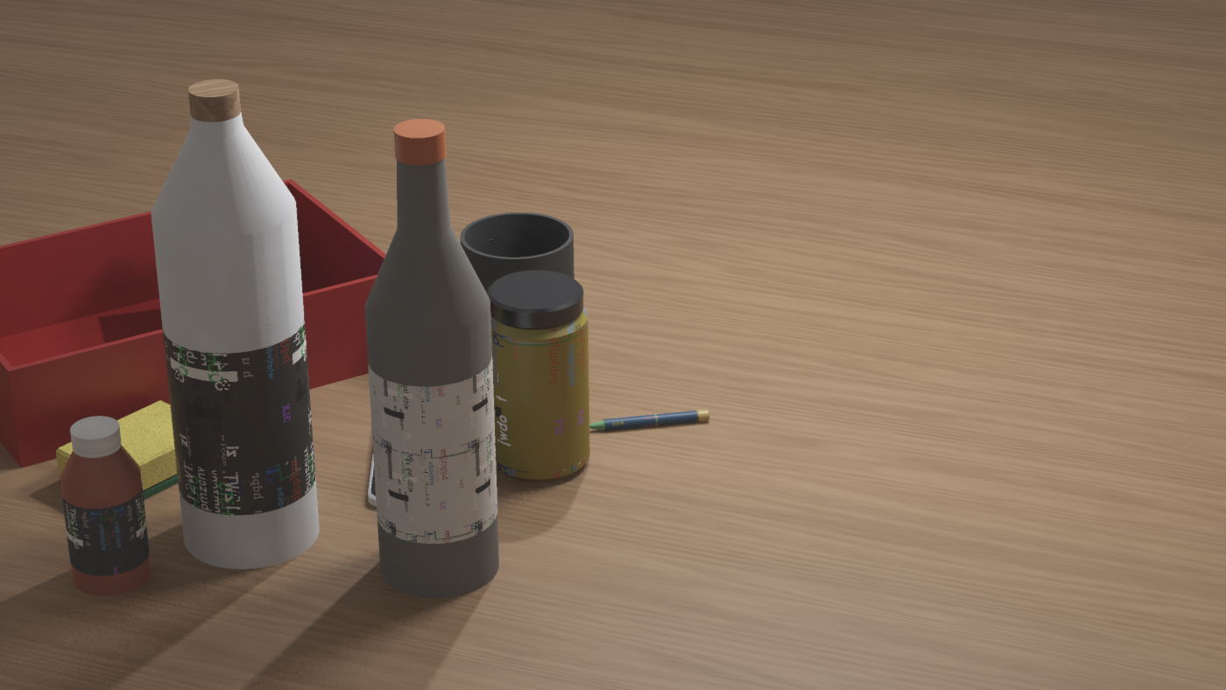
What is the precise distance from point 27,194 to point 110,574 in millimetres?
662

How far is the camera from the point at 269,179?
1516mm

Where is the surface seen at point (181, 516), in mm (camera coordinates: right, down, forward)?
(-280, 111, 1622)

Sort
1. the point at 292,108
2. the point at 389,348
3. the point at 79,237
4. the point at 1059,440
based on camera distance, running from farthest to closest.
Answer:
the point at 292,108 → the point at 79,237 → the point at 1059,440 → the point at 389,348

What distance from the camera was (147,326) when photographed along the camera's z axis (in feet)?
6.255

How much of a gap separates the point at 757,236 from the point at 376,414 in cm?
59.8

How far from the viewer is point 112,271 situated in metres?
1.919

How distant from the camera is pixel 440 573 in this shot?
61.39 inches

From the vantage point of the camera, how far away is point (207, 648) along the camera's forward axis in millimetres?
1520

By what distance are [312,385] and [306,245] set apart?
0.187 meters

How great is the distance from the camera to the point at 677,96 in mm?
2333

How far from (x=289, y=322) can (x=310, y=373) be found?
0.890 ft

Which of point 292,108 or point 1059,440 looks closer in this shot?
point 1059,440

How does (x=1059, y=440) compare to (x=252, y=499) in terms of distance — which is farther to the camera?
(x=1059, y=440)

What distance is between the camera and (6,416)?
5.641 feet

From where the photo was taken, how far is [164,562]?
5.276 ft

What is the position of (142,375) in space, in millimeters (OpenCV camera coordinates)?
(-327, 21, 1741)
